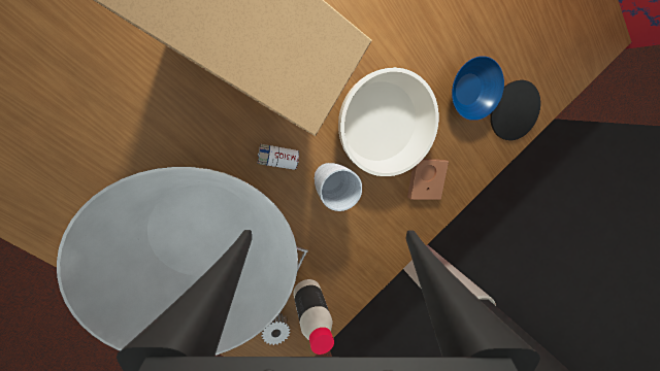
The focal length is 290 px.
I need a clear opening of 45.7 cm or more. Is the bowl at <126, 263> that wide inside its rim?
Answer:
No.
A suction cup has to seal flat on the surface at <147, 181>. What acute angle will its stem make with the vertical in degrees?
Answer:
67°.
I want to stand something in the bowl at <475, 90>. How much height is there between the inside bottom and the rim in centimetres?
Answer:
2.1 cm.
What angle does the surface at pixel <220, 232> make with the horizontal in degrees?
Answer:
0°.
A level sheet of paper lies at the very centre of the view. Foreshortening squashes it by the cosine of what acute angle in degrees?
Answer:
22°.
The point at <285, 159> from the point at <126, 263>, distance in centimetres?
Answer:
22.6 cm.
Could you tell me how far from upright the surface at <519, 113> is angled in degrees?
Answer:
90°.
